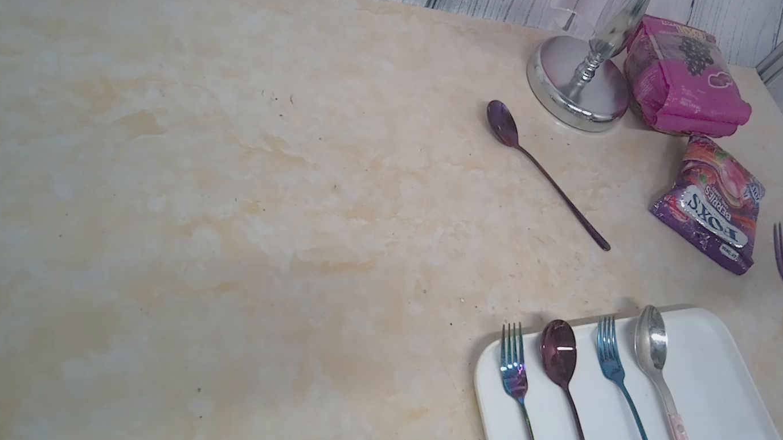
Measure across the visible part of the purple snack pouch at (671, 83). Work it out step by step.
Real size ≈ 13.5 cm
Endpoints: (634, 103), (722, 57)
Size in the image = √((722 - 634)² + (103 - 57)²) = 99 px
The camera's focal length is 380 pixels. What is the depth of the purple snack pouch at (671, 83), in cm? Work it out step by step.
Depth = focal length × real size / size in the image = 380 × 13.5 / 99 = 51.8 cm
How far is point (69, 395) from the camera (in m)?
0.23
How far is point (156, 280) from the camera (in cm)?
27.4
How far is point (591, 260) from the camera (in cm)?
40.5
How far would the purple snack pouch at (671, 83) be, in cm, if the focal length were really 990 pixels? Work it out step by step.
Depth = focal length × real size / size in the image = 990 × 13.5 / 99 = 135.0 cm
